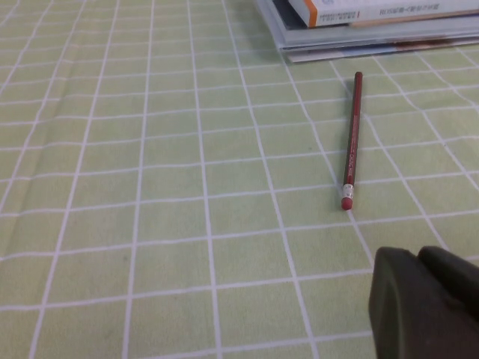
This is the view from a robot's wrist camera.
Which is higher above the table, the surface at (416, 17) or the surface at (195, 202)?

the surface at (416, 17)

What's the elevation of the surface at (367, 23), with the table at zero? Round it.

4 centimetres

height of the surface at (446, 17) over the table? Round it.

3 centimetres

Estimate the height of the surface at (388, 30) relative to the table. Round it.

3 centimetres

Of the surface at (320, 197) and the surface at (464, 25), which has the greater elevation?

the surface at (464, 25)

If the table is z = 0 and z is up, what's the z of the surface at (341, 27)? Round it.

4 centimetres

